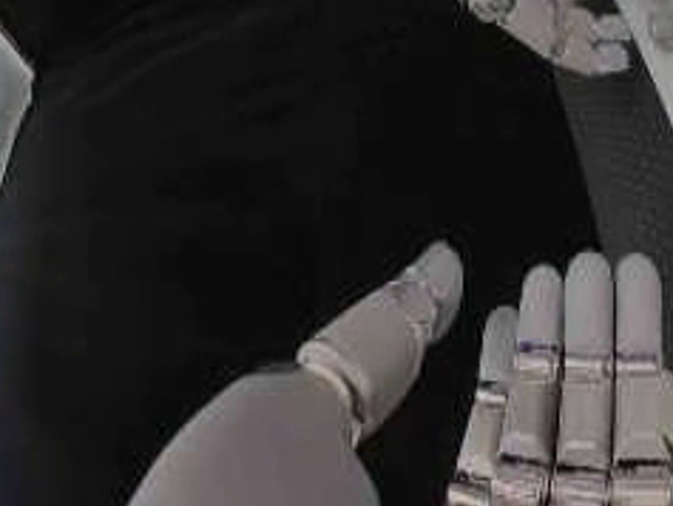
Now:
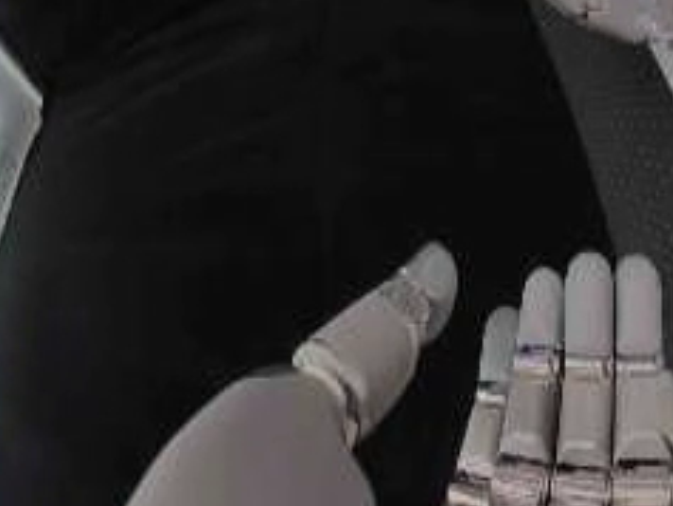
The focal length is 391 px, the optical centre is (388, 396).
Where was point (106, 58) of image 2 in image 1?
[99, 31]
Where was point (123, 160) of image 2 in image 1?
[116, 134]
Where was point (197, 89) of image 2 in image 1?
[191, 63]
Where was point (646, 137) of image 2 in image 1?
[627, 120]
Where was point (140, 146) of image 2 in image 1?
[134, 119]
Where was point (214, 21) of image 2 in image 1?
out of view
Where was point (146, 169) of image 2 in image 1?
[139, 142]
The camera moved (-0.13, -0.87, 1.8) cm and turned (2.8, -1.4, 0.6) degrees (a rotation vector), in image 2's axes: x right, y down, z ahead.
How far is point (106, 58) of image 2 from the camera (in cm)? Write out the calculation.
Match in image 1: (99, 31)
Lens distortion: too large to triangulate
Estimated depth ≈ 121.6 cm
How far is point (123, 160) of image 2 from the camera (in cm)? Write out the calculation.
Match in image 1: (116, 134)
Lens distortion: too large to triangulate
Estimated depth ≈ 94.9 cm
